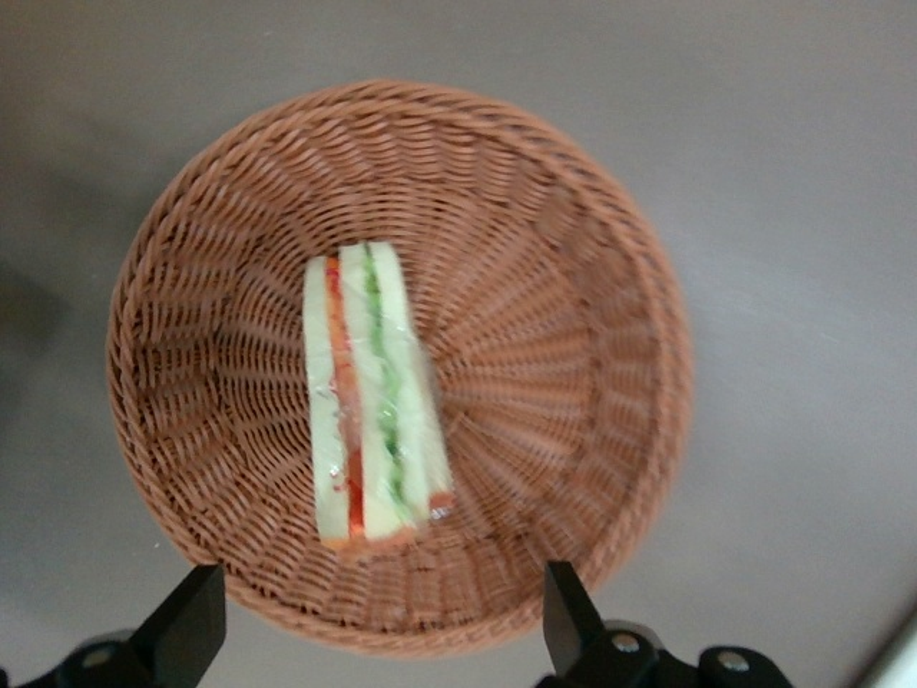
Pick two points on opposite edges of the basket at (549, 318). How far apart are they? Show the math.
Real size: about 28.9 cm
Edge pixels: (160, 522), (638, 211)
Apparent size = sqrt((638 - 160)^2 + (522 - 211)^2) = 570 px
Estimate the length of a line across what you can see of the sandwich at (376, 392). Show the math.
Real size: about 5.3 cm
Edge pixels: (310, 399), (430, 388)
Apparent size = sqrt((430 - 310)^2 + (399 - 388)^2) = 121 px
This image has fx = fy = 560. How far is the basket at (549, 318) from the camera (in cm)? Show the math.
Distance from the camera = focal length * real size / apparent size = 560 * 28.9 / 570 = 28.4 cm
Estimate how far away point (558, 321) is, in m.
0.31
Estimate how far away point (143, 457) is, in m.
0.28
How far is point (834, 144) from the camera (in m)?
0.30
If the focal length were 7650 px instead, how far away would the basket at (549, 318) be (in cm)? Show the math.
Distance from the camera = focal length * real size / apparent size = 7650 * 28.9 / 570 = 387.9 cm
